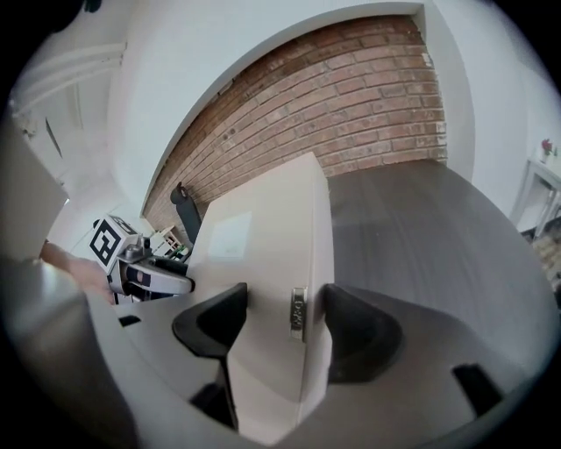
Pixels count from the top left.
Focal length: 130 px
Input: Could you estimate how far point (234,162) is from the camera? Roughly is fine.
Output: Roughly 80 centimeters from the viewpoint.
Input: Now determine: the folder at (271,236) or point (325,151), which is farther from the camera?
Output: My answer is point (325,151).
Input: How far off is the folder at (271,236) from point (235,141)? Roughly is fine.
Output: About 83 centimeters, straight-line.
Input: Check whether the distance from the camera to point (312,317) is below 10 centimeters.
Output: Yes
